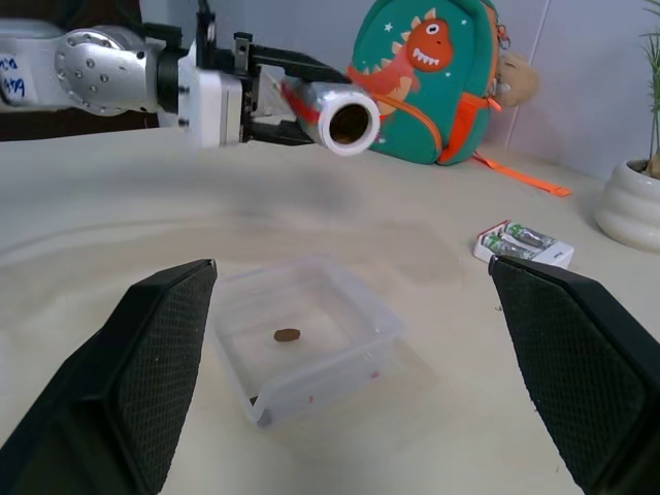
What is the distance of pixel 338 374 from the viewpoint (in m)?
0.265

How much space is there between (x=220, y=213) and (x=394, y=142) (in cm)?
31.8

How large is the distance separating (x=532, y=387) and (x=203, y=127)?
0.859 feet

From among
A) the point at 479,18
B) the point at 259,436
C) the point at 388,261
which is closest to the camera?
the point at 259,436

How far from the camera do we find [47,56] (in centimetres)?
28.1

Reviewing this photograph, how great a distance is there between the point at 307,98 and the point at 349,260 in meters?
0.168

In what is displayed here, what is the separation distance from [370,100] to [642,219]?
0.363 metres

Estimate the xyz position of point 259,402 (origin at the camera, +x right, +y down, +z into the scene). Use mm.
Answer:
(-37, 90, 228)

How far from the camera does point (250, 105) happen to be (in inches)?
11.58

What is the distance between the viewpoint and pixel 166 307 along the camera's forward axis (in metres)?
0.072

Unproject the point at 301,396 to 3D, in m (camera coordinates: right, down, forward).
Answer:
(-0.015, 0.094, 0.250)

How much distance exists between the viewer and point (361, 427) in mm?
241

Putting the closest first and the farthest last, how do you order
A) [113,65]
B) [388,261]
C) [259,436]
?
1. [259,436]
2. [113,65]
3. [388,261]

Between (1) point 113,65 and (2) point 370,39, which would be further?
(2) point 370,39

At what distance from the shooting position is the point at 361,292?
0.322 metres

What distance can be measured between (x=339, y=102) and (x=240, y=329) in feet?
0.577

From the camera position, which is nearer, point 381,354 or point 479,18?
point 381,354

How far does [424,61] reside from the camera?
1.994 feet

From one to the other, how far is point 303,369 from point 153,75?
0.234 meters

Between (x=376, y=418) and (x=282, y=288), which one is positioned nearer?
(x=376, y=418)

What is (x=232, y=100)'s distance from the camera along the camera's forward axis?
282 millimetres

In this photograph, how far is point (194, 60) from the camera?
0.898 ft

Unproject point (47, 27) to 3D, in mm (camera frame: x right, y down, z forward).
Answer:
(-196, -153, 284)
